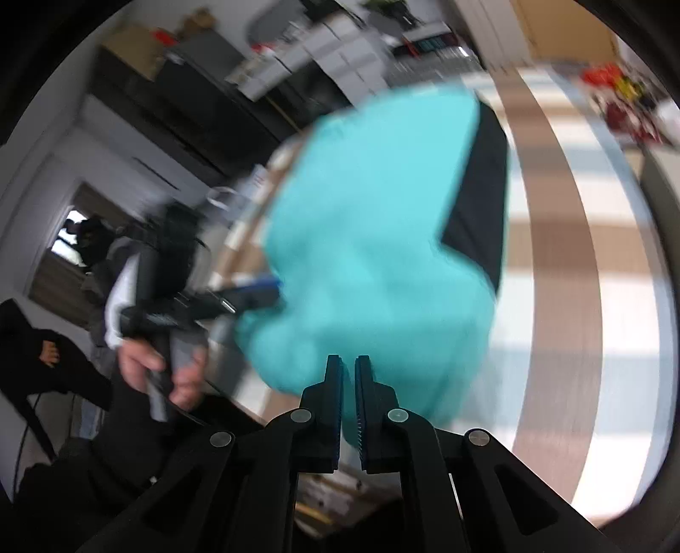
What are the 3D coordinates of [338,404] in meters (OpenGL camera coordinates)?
(-0.003, -0.040, -0.087)

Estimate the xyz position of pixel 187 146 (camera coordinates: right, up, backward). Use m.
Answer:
(-1.409, 1.298, -1.749)

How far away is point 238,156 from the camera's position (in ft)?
6.031

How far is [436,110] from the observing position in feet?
0.559

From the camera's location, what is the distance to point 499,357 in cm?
16.6

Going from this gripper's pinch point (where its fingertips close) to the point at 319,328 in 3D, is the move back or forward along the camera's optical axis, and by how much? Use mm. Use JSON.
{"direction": "forward", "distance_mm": 32}

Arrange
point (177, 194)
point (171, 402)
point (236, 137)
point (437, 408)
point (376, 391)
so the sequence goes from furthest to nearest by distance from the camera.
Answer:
point (177, 194) → point (236, 137) → point (171, 402) → point (437, 408) → point (376, 391)

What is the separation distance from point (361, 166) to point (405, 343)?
0.140 m

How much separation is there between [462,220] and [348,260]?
0.246 ft

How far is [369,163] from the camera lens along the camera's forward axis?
0.609 ft

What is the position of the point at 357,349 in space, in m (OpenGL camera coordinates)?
(0.007, -0.032, -0.144)

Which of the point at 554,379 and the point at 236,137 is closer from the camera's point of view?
the point at 554,379

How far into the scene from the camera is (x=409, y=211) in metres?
0.150

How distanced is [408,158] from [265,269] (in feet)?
0.900

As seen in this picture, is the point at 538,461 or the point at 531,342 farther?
the point at 531,342

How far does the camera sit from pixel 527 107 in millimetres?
240

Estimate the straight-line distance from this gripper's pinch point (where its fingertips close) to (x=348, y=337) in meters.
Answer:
0.022

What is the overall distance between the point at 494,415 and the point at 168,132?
2643mm

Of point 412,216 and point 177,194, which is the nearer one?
point 412,216

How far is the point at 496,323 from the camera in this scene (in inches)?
7.00

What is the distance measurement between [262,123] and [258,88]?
0.983 ft

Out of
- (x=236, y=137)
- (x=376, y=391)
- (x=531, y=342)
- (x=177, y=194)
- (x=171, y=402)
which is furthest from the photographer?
(x=177, y=194)

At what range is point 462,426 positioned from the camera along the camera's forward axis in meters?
0.158

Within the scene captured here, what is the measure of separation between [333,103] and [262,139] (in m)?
0.606

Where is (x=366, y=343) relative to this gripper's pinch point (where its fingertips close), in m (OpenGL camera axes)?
(0.010, 0.008, -0.013)

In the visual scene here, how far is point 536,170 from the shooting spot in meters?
0.205

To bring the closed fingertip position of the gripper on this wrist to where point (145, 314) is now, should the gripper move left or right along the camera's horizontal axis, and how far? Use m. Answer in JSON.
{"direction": "left", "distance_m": 0.171}
